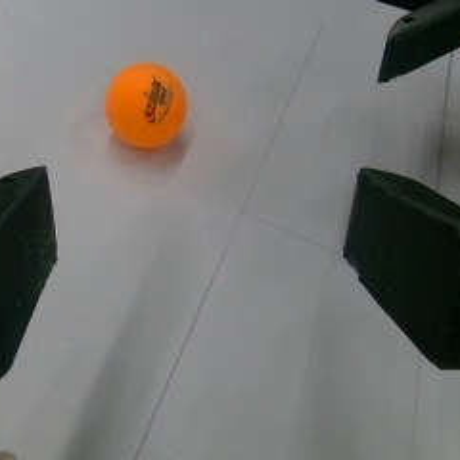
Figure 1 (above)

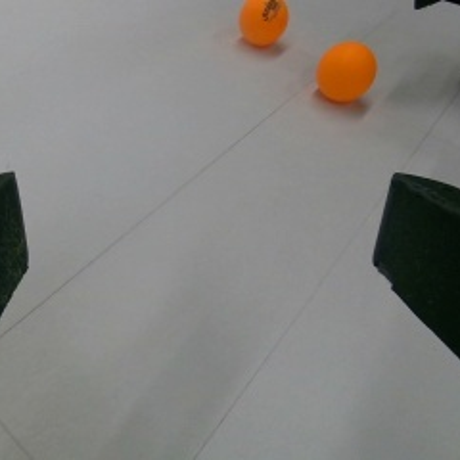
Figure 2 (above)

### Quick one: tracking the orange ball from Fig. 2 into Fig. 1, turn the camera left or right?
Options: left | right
left

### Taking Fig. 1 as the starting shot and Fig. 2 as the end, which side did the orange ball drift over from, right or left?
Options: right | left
left

